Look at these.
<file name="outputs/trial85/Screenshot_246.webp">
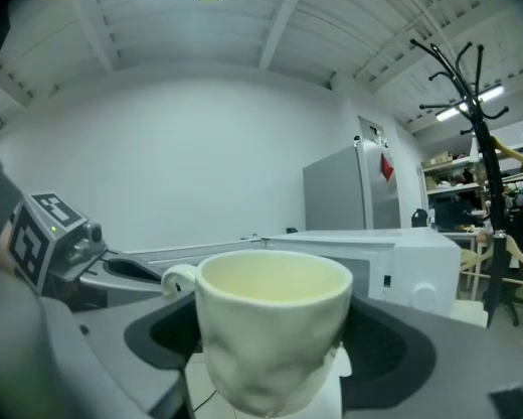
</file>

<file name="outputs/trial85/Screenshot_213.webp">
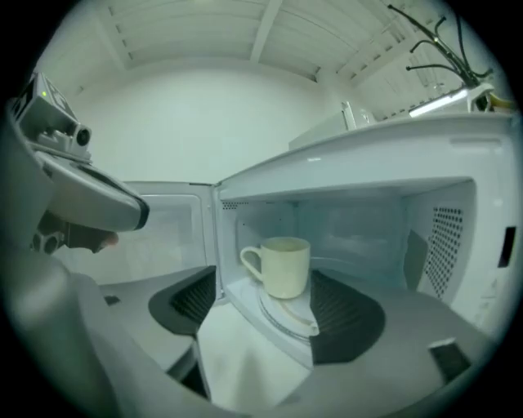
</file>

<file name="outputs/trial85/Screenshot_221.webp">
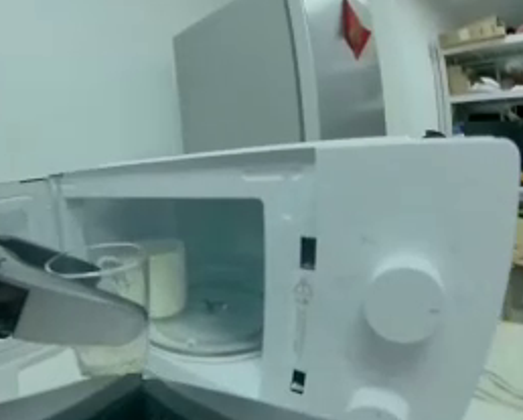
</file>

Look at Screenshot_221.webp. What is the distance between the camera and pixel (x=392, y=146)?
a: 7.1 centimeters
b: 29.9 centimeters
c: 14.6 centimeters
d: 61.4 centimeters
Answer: c: 14.6 centimeters
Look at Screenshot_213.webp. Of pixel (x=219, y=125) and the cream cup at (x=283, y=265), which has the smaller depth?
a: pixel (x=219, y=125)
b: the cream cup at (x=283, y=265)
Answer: b: the cream cup at (x=283, y=265)
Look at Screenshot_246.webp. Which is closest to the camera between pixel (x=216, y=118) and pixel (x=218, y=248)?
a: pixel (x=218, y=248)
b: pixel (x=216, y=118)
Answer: a: pixel (x=218, y=248)
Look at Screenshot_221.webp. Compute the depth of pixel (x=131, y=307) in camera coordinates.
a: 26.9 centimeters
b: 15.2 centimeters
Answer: b: 15.2 centimeters
